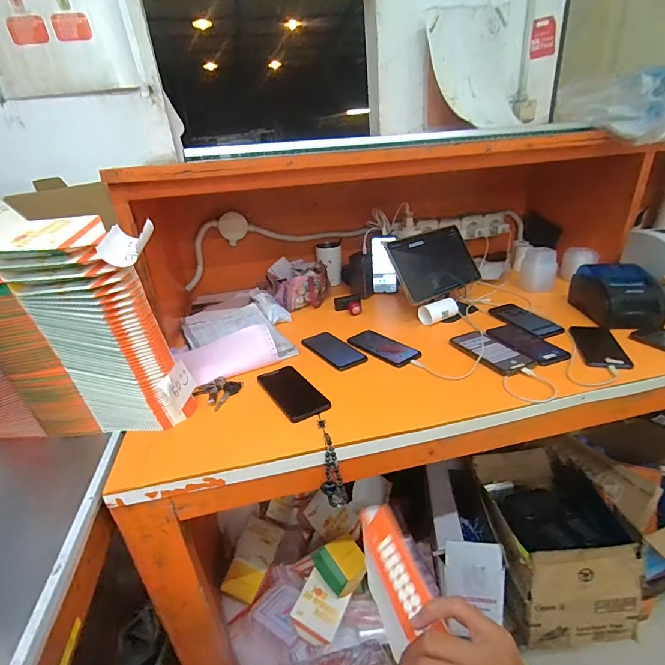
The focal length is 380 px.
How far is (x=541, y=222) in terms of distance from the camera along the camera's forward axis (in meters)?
1.325

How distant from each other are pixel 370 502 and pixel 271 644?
0.469 meters

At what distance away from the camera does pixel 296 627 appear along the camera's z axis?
0.862m

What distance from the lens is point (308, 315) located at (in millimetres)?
1052

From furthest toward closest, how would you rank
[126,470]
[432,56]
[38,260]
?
[432,56], [126,470], [38,260]

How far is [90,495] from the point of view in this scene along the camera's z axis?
20.61 inches

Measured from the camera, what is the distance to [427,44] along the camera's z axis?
105.3 cm

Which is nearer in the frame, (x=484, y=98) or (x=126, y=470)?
(x=126, y=470)

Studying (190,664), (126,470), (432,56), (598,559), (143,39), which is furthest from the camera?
(432,56)

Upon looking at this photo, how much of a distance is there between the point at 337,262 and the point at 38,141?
2.770 feet

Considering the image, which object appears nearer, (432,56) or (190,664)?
(190,664)

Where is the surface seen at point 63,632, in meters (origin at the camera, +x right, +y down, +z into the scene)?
(-0.294, 0.328, 0.417)

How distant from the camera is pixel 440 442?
0.627m

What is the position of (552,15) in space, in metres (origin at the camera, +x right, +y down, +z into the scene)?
(0.660, -0.950, 1.143)

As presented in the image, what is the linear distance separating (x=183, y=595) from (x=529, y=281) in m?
1.091

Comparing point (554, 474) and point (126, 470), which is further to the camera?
point (554, 474)

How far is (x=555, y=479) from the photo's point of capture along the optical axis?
3.648 feet

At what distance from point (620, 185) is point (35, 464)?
4.710 feet

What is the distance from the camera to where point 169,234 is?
1090 mm

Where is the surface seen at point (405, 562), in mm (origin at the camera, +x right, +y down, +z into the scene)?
(62, 197, 326)

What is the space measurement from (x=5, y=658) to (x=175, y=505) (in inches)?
8.64

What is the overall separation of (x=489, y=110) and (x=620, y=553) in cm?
120.8

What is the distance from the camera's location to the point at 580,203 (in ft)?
3.778
